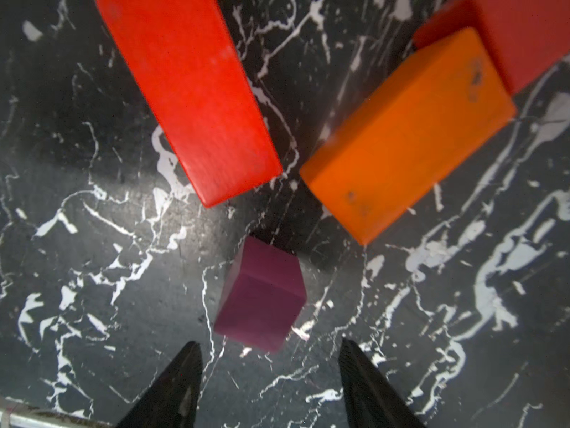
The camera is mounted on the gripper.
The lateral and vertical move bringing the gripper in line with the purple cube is 1.0 cm to the left and 2.2 cm up.
